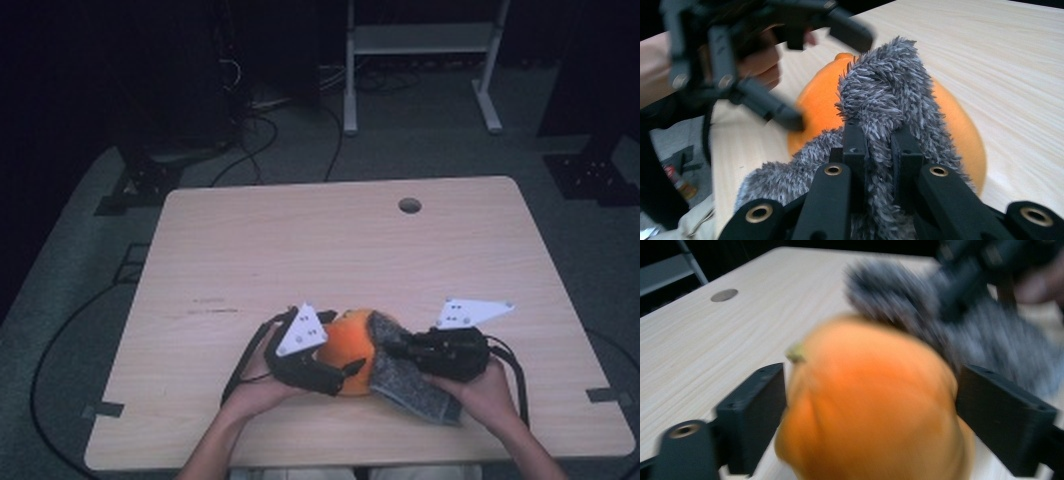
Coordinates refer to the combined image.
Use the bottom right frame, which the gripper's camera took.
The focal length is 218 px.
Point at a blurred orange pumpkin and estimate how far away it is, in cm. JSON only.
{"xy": [870, 405], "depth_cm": 9.9}
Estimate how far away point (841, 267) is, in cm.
44.3
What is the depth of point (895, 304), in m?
0.11
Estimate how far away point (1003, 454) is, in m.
0.07
